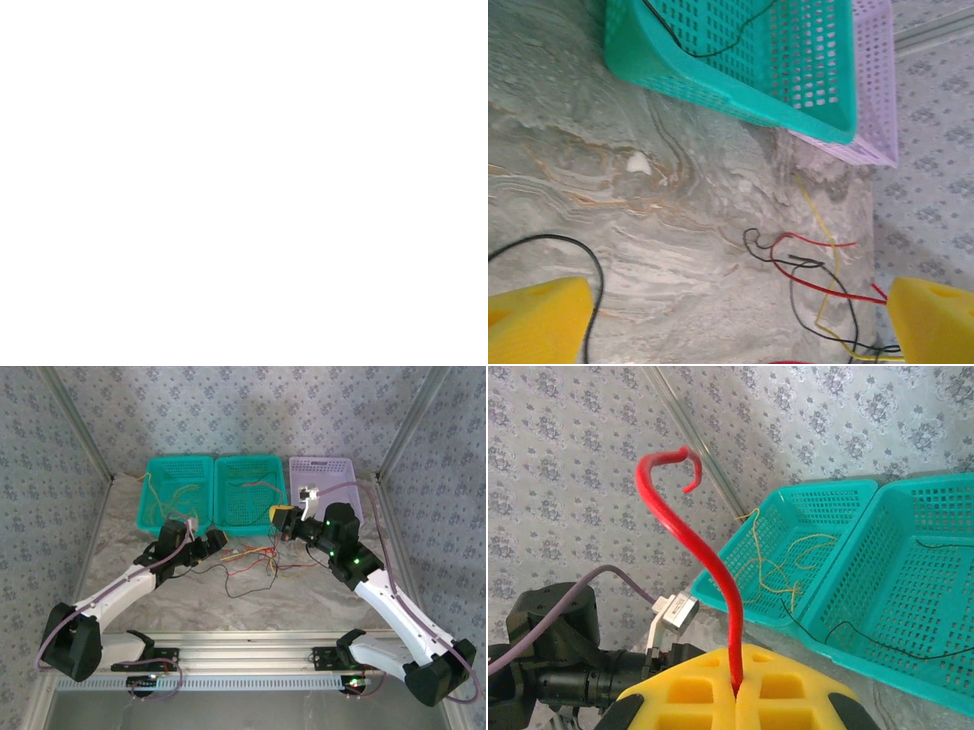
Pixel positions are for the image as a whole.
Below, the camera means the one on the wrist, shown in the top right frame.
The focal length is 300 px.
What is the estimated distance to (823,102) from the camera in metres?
0.33

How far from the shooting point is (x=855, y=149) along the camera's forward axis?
0.45m

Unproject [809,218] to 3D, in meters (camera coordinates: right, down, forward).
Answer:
(0.113, 0.054, 0.444)

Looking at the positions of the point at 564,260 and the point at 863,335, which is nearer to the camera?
the point at 564,260

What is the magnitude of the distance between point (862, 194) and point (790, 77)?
373 mm

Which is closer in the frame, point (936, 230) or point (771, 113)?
point (771, 113)

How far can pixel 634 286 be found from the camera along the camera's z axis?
22.9cm

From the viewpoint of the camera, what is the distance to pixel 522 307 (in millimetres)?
71

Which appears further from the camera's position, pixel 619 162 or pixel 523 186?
pixel 619 162

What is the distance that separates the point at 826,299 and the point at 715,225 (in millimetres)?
275

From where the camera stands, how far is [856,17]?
0.60m

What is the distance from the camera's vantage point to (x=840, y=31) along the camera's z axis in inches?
12.69

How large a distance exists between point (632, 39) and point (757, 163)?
21.6cm

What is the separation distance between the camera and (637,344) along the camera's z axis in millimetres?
227

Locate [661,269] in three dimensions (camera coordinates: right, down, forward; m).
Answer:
(-0.061, 0.072, 0.247)

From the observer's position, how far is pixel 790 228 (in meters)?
0.40

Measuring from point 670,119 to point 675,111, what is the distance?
1.0cm

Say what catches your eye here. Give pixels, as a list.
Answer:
- single black wire (704, 55)
